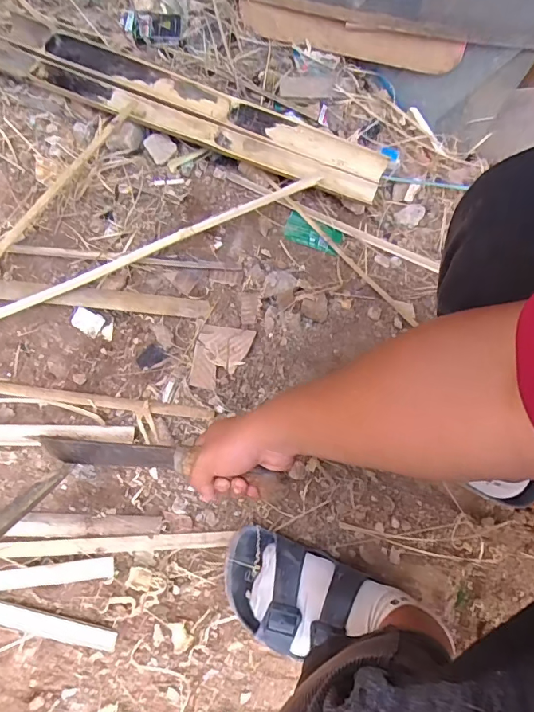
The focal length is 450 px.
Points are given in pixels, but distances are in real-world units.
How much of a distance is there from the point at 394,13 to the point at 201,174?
0.427 metres

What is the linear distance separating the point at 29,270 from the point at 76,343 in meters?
0.160

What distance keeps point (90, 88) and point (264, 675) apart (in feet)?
3.159

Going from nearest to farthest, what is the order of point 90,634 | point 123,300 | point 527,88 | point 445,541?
point 90,634 < point 445,541 < point 123,300 < point 527,88

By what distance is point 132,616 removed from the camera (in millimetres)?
556

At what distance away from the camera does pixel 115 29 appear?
0.870 metres

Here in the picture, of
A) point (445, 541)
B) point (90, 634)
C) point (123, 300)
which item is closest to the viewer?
point (90, 634)

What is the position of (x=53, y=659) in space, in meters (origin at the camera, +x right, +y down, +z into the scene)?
(-0.248, 0.353, 0.540)

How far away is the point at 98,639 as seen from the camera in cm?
55.0

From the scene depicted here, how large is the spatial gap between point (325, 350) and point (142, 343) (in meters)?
0.280

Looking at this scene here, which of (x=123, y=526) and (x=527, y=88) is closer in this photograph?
(x=123, y=526)

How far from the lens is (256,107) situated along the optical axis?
792 millimetres

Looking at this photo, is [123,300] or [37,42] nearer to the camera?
[123,300]

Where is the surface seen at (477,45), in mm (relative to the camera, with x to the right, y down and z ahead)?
(348, -514, 737)

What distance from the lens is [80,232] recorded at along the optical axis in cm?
75.9

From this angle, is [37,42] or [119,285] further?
[37,42]

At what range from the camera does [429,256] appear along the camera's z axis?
0.780 meters

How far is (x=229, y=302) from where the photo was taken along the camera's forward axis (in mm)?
717

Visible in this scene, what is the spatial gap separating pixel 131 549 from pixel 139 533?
0.020m

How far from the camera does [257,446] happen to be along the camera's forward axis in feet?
1.415

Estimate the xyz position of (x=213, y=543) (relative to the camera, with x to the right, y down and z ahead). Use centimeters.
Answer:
(-6.7, 23.5, 57.6)

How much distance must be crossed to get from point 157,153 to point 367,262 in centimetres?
42.8

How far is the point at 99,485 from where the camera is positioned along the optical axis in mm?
619
